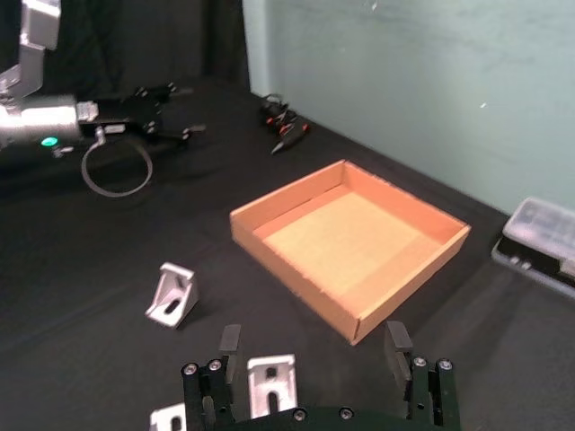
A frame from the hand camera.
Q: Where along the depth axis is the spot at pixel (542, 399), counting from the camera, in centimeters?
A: 30.0 centimeters or so.
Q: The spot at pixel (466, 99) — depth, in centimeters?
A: I'd say 74.5 centimeters.
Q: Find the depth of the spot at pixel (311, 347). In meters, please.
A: It's roughly 0.329 meters from the lens.
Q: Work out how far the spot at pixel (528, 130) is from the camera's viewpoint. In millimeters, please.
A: Depth: 677 millimeters.
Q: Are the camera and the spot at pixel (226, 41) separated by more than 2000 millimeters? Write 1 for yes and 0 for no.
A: 0
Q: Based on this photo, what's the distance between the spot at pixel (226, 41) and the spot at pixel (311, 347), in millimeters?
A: Approximately 1001 millimeters.
